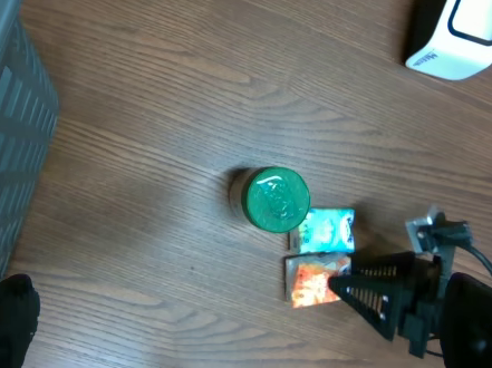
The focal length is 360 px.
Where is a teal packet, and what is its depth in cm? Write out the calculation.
Position in the image: (320, 234)
Edges: (321, 209), (321, 251)
Size in pixels = 251 - 209 = 42 px
Actual size ≈ 4.8 cm
Distance from the camera = focal length · actual size / size in pixels = 360 · 4.8 / 42 = 41.1 cm
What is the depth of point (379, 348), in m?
0.455
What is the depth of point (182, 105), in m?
0.427
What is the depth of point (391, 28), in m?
0.473
